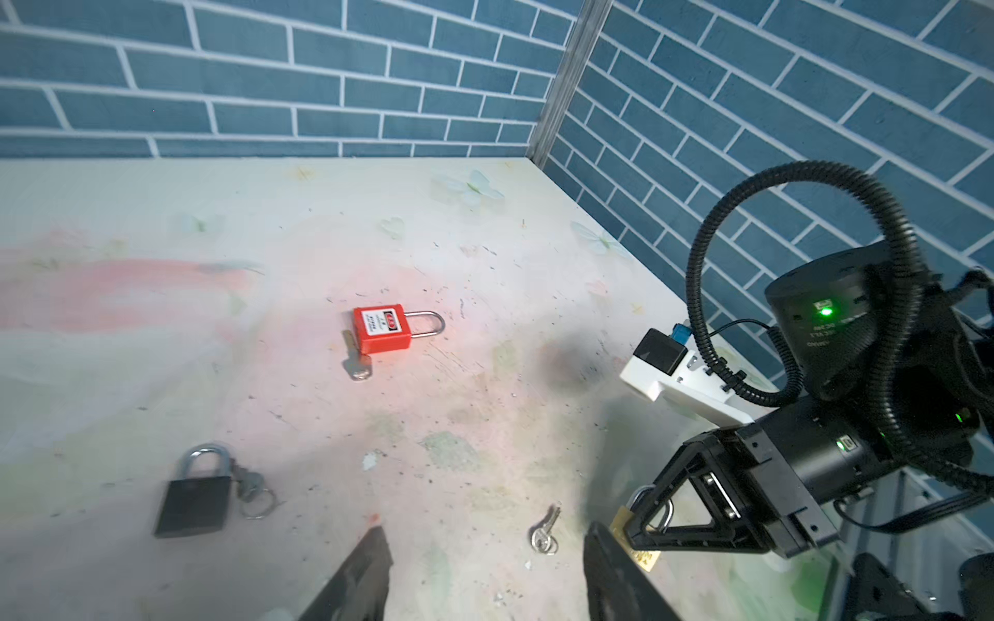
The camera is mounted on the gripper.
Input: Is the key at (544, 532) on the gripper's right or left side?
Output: right
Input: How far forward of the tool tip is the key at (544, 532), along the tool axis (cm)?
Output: around 11.9 centimetres
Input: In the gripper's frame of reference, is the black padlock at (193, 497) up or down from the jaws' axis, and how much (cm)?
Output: down 8.4 centimetres
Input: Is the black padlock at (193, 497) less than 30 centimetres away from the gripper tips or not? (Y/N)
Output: Y
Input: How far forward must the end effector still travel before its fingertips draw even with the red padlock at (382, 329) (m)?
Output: around 0.227 metres
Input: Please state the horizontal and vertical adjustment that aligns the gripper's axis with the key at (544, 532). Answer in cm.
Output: right 5.0 centimetres / down 16.1 centimetres
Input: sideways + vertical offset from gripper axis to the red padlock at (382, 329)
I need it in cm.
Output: left 8.9 centimetres / down 4.7 centimetres
